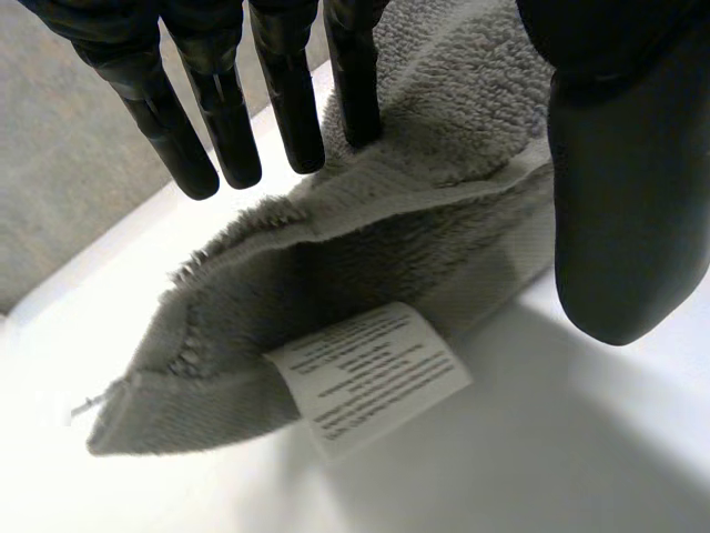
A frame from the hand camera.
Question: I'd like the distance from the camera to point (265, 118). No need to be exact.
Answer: ~61cm

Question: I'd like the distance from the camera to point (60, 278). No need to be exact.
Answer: ~57cm

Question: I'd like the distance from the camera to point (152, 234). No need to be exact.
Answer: ~51cm

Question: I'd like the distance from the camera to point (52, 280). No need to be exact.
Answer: ~58cm

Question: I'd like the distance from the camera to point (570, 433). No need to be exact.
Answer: ~17cm

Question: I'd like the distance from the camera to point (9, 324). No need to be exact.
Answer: ~53cm

